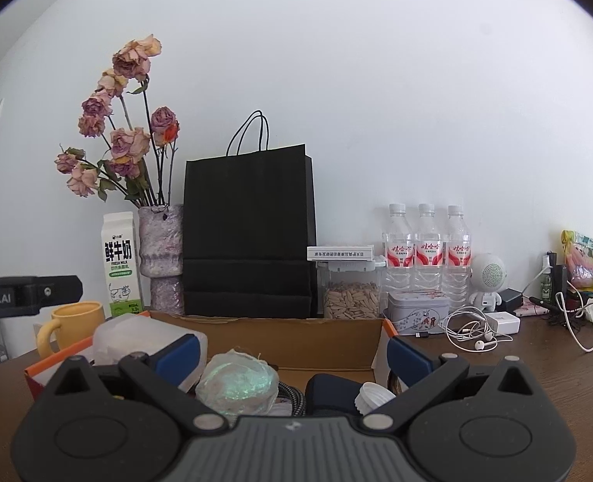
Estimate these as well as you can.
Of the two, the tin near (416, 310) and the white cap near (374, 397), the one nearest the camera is the white cap.
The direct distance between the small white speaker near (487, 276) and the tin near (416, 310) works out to 0.188 metres.
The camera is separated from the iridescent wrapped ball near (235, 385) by 0.176 metres.
